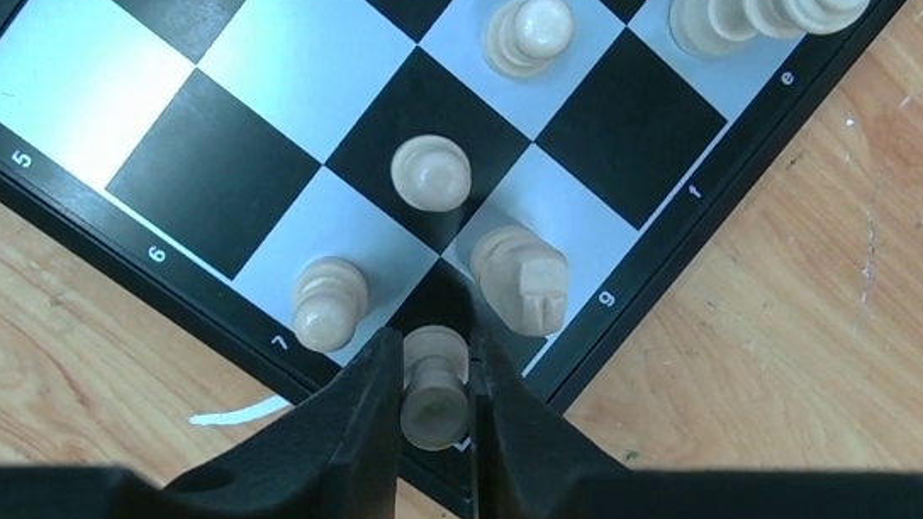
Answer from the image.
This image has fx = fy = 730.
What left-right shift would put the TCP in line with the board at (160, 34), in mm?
55 millimetres left.
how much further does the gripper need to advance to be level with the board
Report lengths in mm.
45 millimetres.
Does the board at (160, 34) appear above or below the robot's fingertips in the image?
Above.
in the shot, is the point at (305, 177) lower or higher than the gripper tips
Higher.
